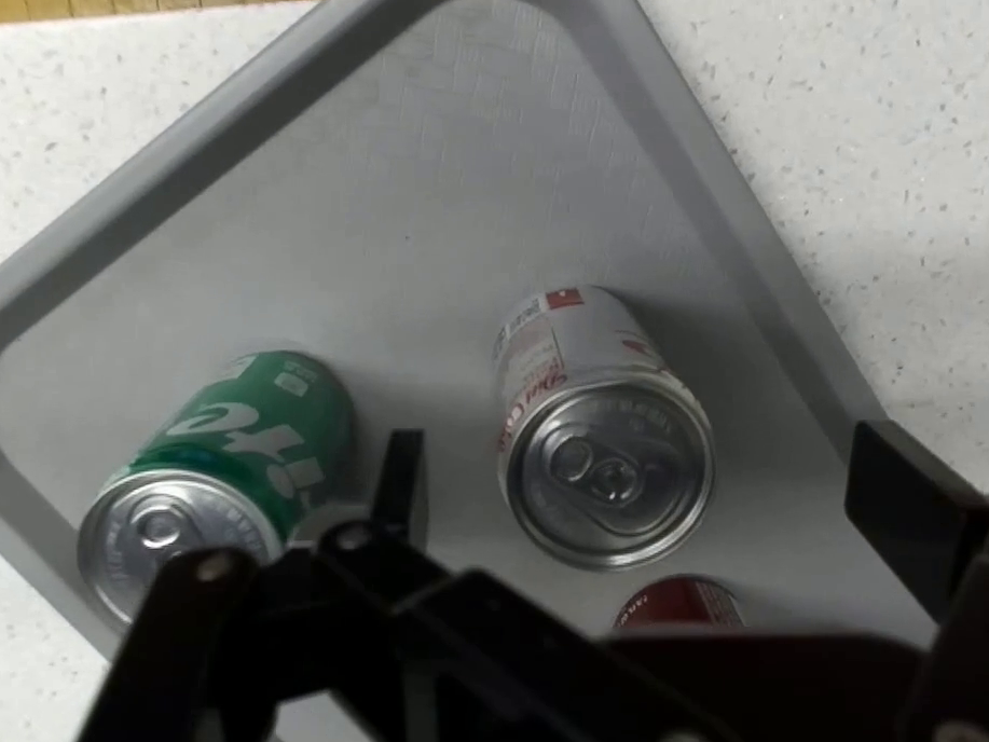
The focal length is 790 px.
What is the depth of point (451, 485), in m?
0.313
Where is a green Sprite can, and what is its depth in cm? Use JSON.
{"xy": [269, 418], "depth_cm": 23.6}
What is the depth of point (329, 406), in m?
0.279
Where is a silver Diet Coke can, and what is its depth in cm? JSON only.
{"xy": [580, 349], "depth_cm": 21.3}
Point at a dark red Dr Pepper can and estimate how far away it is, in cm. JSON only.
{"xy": [681, 603], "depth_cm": 30.5}
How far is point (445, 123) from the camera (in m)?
0.272
